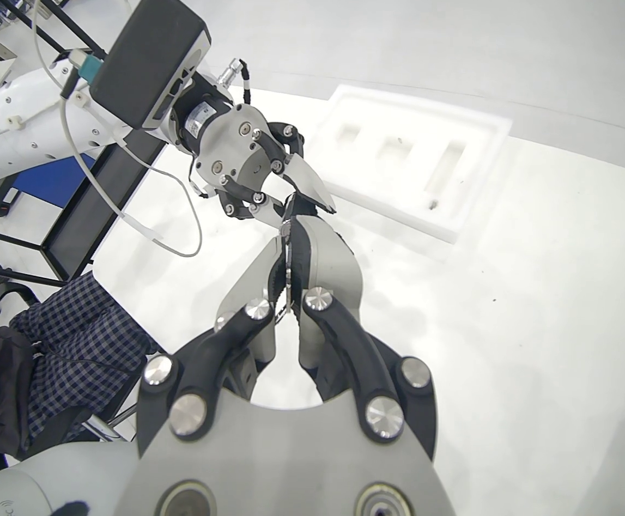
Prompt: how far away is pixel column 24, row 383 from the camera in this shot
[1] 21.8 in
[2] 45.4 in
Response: 1

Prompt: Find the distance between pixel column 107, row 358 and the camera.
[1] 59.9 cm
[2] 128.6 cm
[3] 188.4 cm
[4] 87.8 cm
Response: 1

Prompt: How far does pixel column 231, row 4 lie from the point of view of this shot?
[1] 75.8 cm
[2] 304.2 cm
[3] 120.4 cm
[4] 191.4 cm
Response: 4

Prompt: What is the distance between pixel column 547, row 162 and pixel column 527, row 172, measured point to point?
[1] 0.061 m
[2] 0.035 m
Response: 2

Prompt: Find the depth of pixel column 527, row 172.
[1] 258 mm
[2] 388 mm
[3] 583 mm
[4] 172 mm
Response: 2

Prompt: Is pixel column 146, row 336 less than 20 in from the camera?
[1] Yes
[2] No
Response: 2

